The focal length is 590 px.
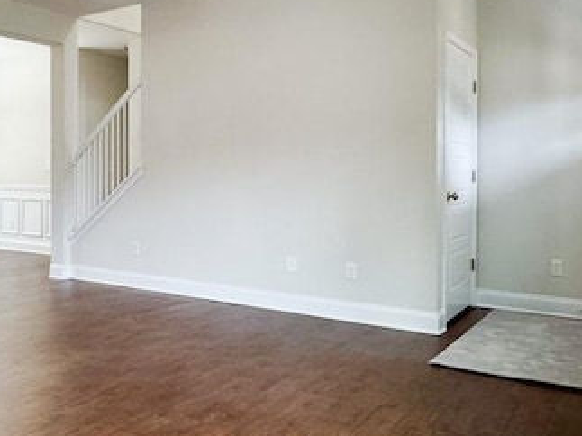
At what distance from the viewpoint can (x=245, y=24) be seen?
502 cm

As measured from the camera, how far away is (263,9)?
16.2 feet

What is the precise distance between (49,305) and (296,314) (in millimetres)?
2097

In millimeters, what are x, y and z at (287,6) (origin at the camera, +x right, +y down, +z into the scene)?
(-39, -1759, 4829)

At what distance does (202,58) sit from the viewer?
526 cm

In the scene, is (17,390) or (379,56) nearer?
(17,390)

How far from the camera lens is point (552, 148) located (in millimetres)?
5124

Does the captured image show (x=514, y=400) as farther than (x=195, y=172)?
No

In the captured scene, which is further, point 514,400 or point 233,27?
point 233,27

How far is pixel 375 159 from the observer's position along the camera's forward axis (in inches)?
182

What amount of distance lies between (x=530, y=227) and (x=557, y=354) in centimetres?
141

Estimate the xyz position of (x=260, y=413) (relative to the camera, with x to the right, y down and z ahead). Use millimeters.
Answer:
(-167, 929, 2966)

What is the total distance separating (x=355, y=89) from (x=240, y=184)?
4.21ft

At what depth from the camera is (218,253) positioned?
5343 mm

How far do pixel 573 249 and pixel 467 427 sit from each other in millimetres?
2673

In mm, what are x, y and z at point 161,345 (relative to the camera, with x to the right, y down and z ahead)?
(-879, 840, 3964)

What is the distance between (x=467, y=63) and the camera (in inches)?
199

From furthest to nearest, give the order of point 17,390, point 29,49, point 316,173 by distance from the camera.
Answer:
point 29,49 > point 316,173 > point 17,390

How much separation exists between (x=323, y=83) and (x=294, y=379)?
238cm

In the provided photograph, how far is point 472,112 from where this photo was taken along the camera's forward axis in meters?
5.24

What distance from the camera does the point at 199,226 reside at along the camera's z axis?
17.8 ft

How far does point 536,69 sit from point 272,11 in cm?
219

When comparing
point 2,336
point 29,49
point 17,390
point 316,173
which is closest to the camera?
point 17,390
